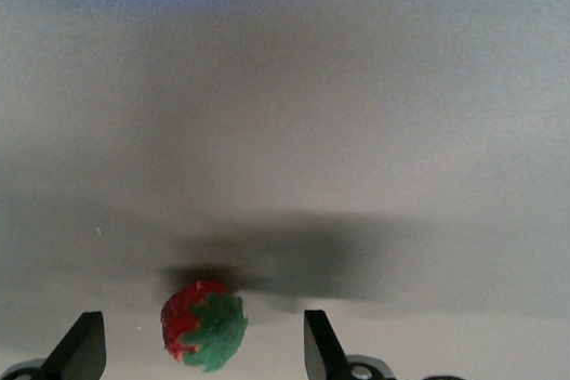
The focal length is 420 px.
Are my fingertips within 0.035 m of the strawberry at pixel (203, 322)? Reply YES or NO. YES.
